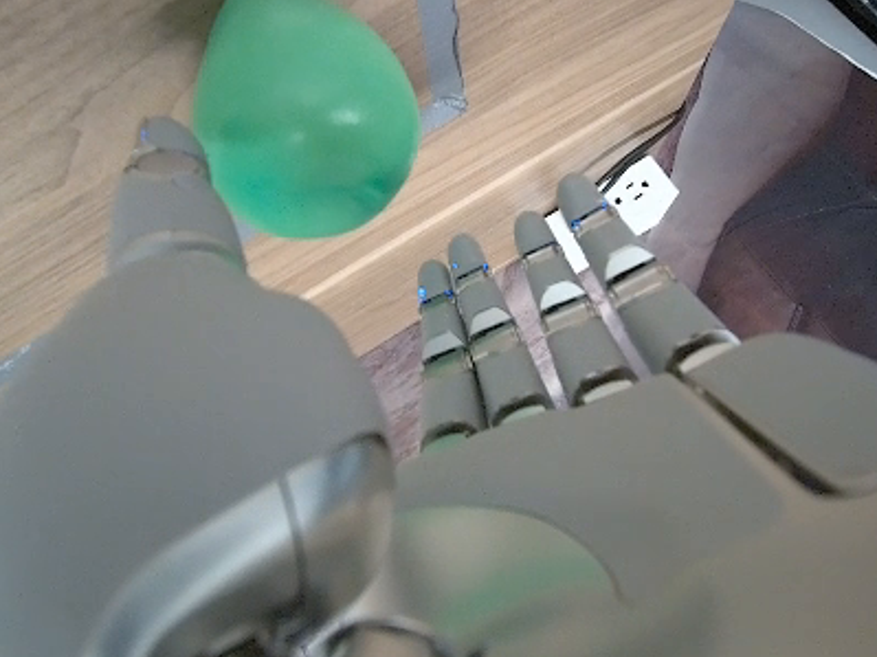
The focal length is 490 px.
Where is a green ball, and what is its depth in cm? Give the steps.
Location: (304, 95)
Edges: (198, 85), (416, 145)
Span in pixels = sqrt((416 - 198)^2 + (145 - 85)^2) = 226 px
Real span: about 6.5 cm
Depth = focal length * real span / span in pixels = 490 * 6.5 / 226 = 14.1 cm
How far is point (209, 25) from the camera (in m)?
0.165
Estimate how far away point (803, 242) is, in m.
0.493
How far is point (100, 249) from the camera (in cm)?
21.8
